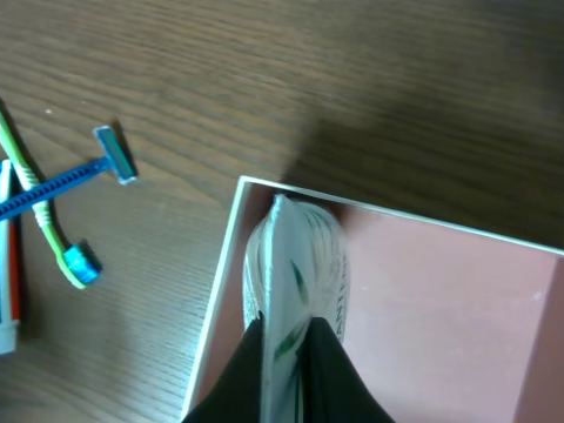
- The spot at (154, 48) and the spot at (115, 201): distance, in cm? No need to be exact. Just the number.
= 12
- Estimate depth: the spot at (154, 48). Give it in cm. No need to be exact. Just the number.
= 28
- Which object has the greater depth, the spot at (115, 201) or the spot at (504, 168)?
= spot at (115, 201)
